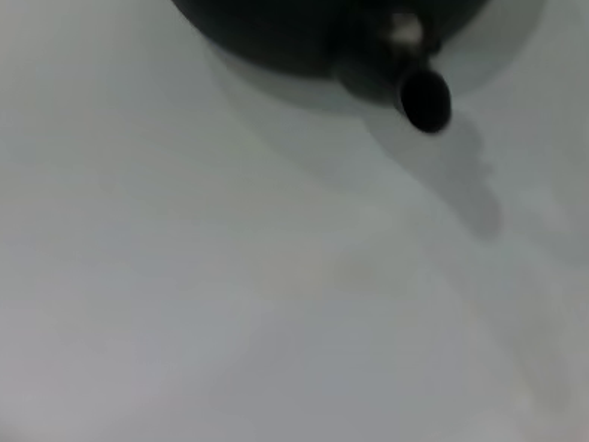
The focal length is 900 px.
How far from the camera would you say the point at (445, 397) is?
1. 45cm 2. 21cm 3. 31cm
Answer:
3
How far off is the point at (553, 63) from whoever took this picture?
1. 17cm 2. 8cm 3. 35cm
Answer:
3
Is the point at (378, 262) more distant from the camera than 21cm?
1. No 2. Yes
Answer:
2
Depth reading at the point at (63, 282)?
1. 69cm 2. 32cm
Answer:
2
camera to the point at (448, 193) distance pls
1. 33cm 2. 23cm
Answer:
1
What is the distance between the camera and the point at (203, 51)?
1. 73cm 2. 35cm 3. 17cm
Answer:
2
Does the point at (142, 339) fall at a range of less than 10cm from the camera?
1. Yes 2. No
Answer:
2
